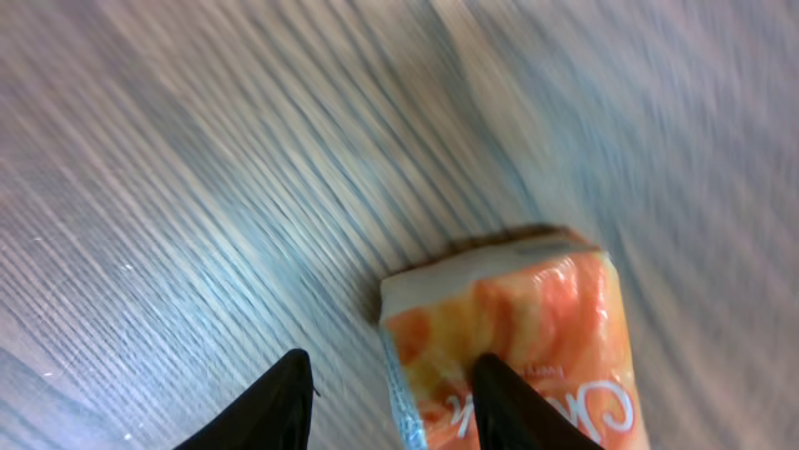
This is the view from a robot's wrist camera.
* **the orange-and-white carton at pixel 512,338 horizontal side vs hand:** Right
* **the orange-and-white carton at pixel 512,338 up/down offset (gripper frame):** Up: 1.0 cm
